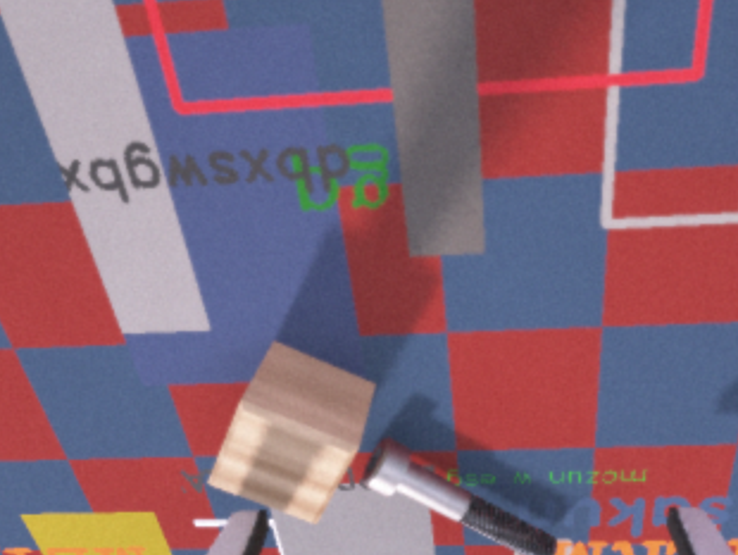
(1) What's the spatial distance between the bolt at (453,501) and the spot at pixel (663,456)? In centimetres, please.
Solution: 5.1 cm.
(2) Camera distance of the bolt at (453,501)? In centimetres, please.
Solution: 14.3 cm.
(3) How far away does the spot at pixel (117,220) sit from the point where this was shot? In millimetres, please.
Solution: 136 mm.
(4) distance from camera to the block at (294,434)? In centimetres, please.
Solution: 12.2 cm.
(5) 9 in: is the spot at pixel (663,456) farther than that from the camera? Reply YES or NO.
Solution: NO.
